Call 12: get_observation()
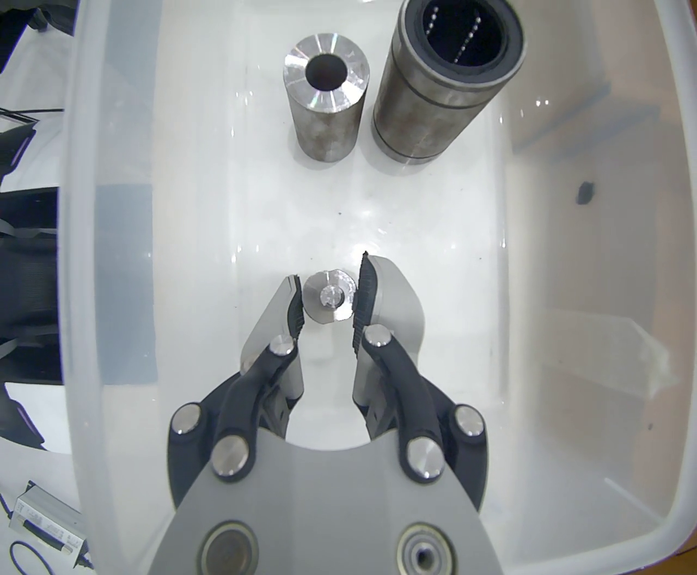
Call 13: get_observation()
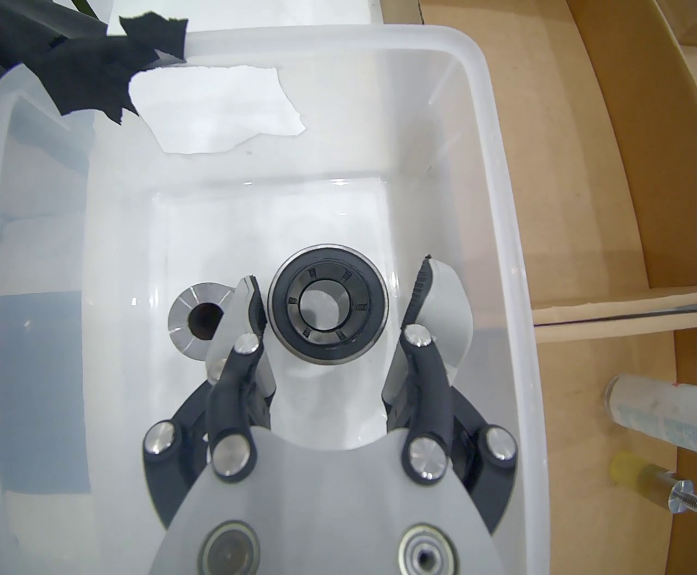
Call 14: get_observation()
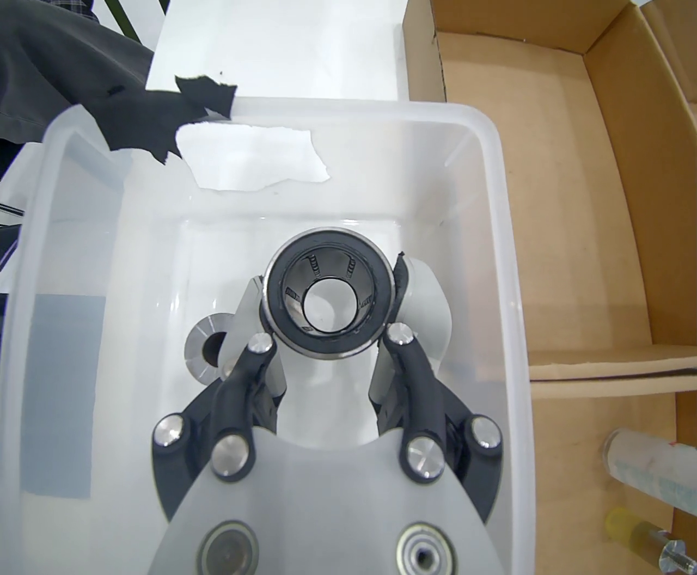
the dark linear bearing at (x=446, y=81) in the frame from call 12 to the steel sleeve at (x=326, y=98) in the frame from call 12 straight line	49 mm
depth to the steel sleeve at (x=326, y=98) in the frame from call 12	110 mm
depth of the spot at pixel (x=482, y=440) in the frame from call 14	66 mm
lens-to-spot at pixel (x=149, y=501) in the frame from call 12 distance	172 mm
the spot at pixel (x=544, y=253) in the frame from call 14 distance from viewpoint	201 mm
